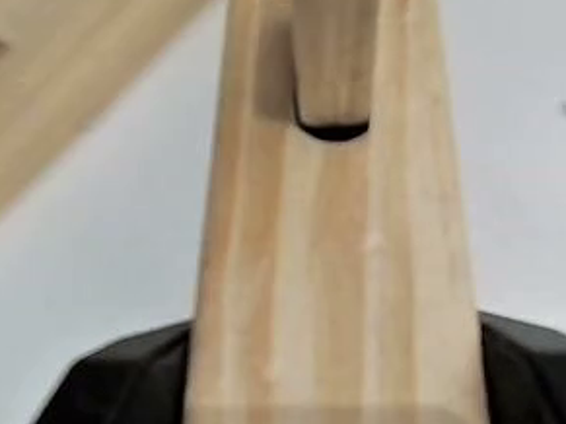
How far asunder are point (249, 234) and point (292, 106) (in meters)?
0.03

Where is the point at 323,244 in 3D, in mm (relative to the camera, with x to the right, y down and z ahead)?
(6, 5, 90)

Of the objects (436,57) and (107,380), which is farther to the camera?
(436,57)

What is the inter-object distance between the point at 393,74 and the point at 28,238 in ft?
0.42

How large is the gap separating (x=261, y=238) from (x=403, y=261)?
2.2 cm

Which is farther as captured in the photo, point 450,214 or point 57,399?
point 450,214

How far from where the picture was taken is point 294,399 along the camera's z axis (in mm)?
76

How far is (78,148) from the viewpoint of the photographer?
0.20m

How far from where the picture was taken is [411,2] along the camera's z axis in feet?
0.39

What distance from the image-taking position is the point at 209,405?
77mm

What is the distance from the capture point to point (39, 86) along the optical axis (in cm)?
18.7

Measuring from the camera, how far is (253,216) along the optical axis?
3.68 inches

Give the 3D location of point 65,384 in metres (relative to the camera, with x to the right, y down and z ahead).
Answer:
(-0.026, 0.021, 0.070)

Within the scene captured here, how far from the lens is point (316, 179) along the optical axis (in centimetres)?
9.7

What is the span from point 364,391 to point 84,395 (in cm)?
3.5

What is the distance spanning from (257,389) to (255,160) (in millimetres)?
39

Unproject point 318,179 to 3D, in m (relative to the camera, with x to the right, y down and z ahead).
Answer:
(0.006, -0.005, 0.096)

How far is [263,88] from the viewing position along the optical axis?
0.11 metres

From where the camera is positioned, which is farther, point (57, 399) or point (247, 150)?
point (247, 150)

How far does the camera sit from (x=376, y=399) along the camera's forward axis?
7.5 cm
